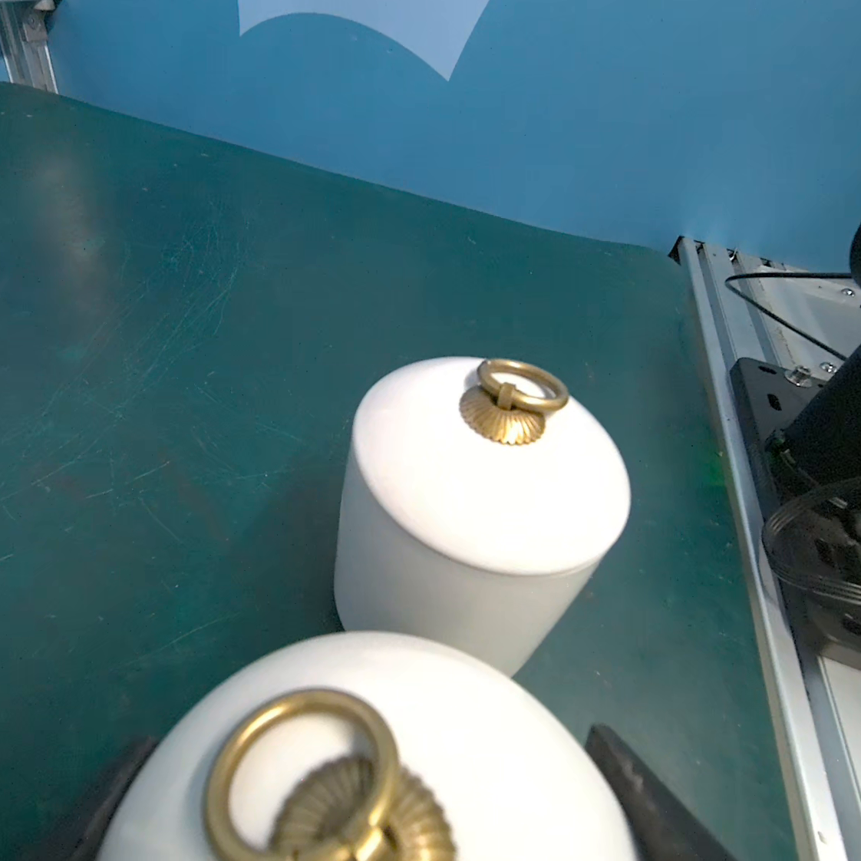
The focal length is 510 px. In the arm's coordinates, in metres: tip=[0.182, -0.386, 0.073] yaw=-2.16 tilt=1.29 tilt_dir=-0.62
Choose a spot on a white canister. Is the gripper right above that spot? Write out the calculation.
White canister: pixel (360, 745)
Where the gripper would land: (338, 836)
Gap right in the picture ≈ -0.004 m
Gap up in the picture ≈ -0.010 m (measured in the arm's xy plane; from this camera angle, the point appears above the landing spot)
Picture right, in the arm's axes = (cos(yaw), sin(yaw)) = (cos(-2.16), sin(-2.16)) = (-0.556, -0.831)
Picture up, in the arm's axes = (-sin(yaw), cos(yaw)) = (0.831, -0.556)
Move = gap right × picture right + gap up × picture up = -0.004 × (-0.556, -0.831) + (-0.010) × (0.831, -0.556) = (-0.006, 0.009) m
Target = tip + move = (0.182, -0.386) + (-0.006, 0.009) = (0.176, -0.377) m
Distance to move = √((-0.006)² + 0.009²) = 0.011 m
Lined up (within 0.02 m)? 0.011 < 0.02, so yes
